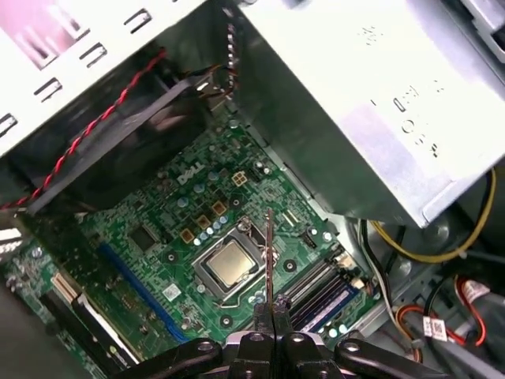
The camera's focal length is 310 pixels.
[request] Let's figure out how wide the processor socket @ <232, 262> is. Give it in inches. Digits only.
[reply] 1.8
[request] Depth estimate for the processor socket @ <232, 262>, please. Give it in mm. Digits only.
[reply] 274
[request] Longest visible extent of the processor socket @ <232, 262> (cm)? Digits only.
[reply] 6.5
